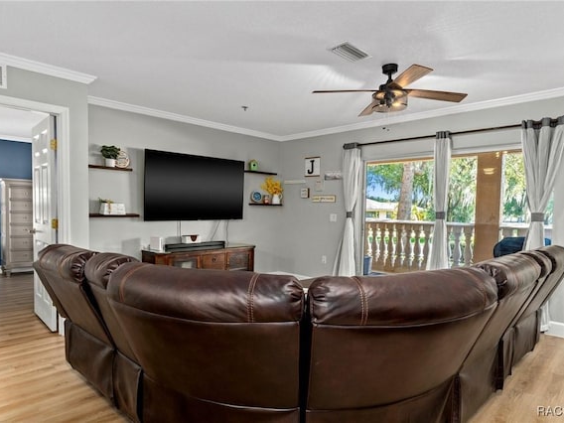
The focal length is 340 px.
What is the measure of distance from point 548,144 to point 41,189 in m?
5.38

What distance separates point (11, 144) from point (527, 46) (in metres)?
7.74

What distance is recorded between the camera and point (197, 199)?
504cm

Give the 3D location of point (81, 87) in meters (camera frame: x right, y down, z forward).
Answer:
(-1.97, -1.22, 3.47)

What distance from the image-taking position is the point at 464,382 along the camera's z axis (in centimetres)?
180

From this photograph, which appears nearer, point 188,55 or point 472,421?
point 472,421

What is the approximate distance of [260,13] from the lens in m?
2.25

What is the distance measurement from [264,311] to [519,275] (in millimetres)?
1452

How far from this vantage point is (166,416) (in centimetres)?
167

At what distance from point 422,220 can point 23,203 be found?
6736mm

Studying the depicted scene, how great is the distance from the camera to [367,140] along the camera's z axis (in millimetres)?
5071

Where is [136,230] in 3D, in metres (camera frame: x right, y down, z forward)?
(-1.89, 0.25, 4.57)

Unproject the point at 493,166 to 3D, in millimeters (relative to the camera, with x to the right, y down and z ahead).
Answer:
(2573, -547, 4102)

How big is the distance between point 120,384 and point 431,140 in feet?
13.9

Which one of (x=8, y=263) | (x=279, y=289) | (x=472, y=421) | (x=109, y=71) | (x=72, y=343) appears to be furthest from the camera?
(x=8, y=263)

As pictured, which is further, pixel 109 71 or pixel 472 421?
pixel 109 71

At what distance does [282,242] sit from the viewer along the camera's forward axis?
20.5ft

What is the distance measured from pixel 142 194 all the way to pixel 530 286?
14.0 ft

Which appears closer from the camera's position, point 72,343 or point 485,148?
point 72,343

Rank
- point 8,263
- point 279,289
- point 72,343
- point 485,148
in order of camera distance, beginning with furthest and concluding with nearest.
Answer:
point 8,263
point 485,148
point 72,343
point 279,289

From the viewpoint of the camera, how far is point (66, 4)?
2231mm

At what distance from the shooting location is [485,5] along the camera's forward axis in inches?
81.9

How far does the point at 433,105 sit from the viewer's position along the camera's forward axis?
4134 millimetres
